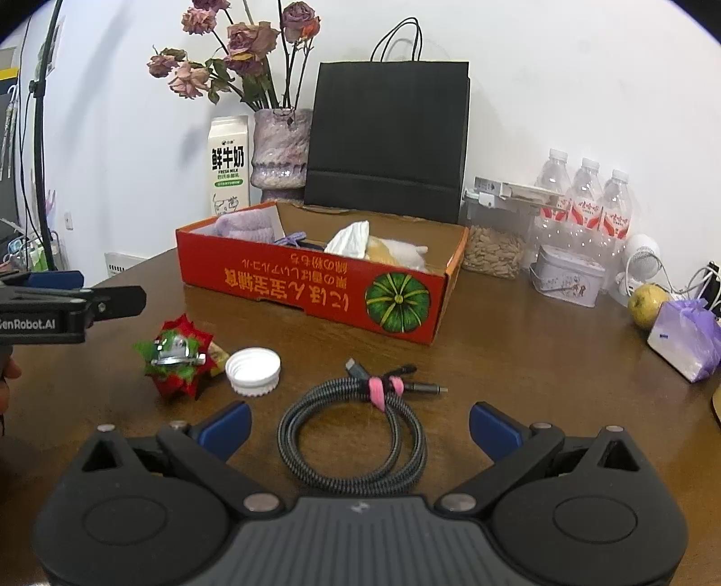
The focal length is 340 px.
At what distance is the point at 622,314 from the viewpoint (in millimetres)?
411

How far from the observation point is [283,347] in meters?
0.28

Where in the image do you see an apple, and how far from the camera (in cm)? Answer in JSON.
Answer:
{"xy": [647, 304], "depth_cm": 34.6}

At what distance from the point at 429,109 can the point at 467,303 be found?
0.28 meters

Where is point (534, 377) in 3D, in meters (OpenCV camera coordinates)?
(0.155, 0.047, 0.270)

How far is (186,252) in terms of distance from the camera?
14.22 inches

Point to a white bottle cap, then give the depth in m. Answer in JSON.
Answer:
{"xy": [253, 365], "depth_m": 0.234}

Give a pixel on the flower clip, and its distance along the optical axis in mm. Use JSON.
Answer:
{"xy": [178, 356], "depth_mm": 206}

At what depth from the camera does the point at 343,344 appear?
0.30 m

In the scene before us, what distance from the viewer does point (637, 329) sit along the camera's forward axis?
369 mm

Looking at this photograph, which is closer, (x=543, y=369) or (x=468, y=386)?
(x=468, y=386)

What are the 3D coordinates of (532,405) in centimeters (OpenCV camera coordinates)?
(13.6, 6.4, 23.8)

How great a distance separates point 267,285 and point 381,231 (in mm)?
226

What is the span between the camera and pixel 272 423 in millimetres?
208

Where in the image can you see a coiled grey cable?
[356, 433]

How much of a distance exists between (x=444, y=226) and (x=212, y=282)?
31.9 centimetres

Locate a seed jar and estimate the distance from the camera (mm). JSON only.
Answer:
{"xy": [494, 237], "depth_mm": 459}

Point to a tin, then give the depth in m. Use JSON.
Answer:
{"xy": [567, 275], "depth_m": 0.416}

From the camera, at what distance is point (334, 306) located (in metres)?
0.32

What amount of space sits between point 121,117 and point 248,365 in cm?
108.6

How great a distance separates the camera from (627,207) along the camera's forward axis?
409mm
